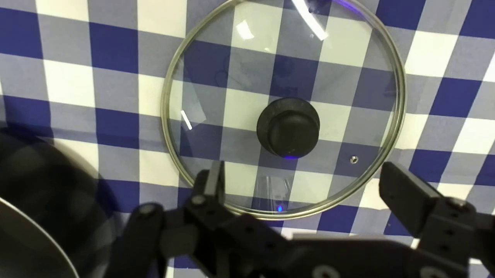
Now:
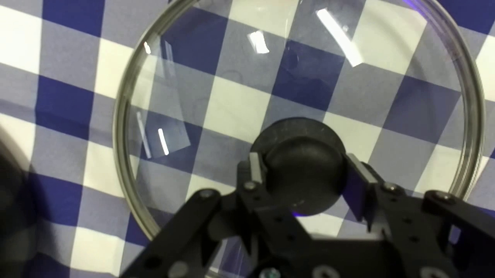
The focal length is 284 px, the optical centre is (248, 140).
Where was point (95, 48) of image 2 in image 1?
[135, 81]
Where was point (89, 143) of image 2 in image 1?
[140, 150]
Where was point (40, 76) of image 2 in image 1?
[96, 108]
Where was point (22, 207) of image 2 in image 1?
[102, 204]
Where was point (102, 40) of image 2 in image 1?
[139, 75]
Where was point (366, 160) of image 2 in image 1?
[343, 129]
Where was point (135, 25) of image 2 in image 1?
[163, 60]
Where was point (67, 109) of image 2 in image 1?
[120, 129]
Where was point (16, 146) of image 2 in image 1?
[86, 162]
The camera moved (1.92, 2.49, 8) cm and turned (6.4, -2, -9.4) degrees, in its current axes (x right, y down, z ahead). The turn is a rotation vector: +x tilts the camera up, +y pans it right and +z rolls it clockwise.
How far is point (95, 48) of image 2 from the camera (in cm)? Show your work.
In image 1: (135, 81)
Lens distortion: small
Corrected for the turn = (135, 81) rotated by (-6.4, 2, 9.4) degrees = (157, 98)
Shift in x = 157 − 95 = 62 px
Pixels from centre = 157 − 248 = -91 px
Depth = (focal length × move right − pixels from centre × move ahead) / shift = (284 × 1.92 − (-91) × 8) / 62 = (545.28 − (-728)) / 62 = 1273.28 / 62 = 20.5 cm
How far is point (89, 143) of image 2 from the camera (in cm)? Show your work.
In image 1: (140, 150)
Lens distortion: small
Corrected for the turn = (140, 150) rotated by (-6.4, 2, 9.4) degrees = (148, 165)
Shift in x = 148 − 89 = 59 px
Pixels from centre = 148 − 248 = -100 px
Depth = (focal length × move right − pixels from centre × move ahead) / shift = (284 × 1.92 − (-100) × 8) / 59 = (545.28 − (-800)) / 59 = 1345.28 / 59 = 22.8 cm
